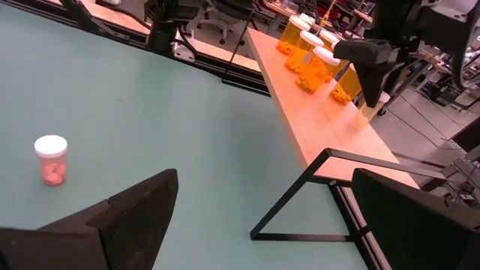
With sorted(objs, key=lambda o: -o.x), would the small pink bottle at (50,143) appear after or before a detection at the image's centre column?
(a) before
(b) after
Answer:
b
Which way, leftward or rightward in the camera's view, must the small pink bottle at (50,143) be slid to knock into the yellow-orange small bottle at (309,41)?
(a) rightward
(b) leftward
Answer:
a
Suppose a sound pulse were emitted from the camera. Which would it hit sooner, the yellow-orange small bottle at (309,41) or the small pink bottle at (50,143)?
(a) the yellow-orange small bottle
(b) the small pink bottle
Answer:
b
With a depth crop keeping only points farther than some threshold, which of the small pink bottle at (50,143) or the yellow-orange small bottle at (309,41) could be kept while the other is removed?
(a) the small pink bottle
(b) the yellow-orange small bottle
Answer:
b
